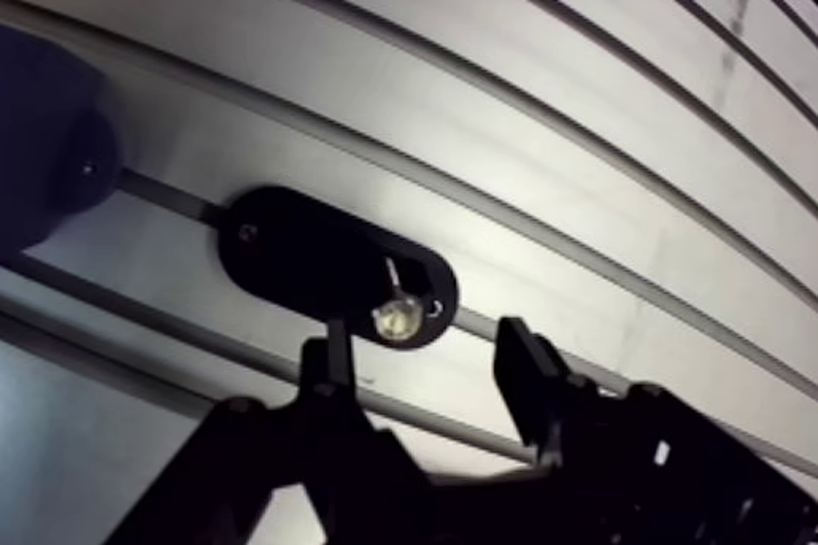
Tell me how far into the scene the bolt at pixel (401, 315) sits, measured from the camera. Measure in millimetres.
around 233 millimetres
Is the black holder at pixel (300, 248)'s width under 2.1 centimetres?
no
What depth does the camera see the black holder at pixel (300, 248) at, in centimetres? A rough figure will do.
around 24 centimetres
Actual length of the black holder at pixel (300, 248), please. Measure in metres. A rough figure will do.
around 0.11 metres
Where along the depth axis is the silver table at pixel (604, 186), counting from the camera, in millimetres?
around 262 millimetres
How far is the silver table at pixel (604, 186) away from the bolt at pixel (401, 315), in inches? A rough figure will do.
around 5 inches
